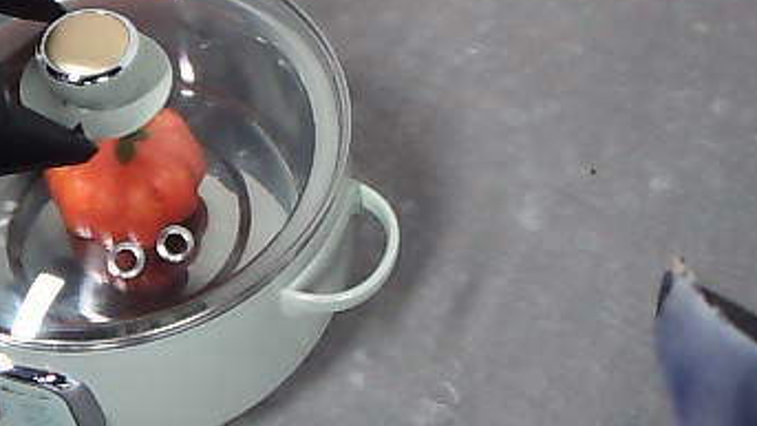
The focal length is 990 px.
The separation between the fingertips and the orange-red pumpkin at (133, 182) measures 38.6 cm.
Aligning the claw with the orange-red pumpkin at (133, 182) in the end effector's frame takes 9.1 cm to the left and 14.8 cm down.
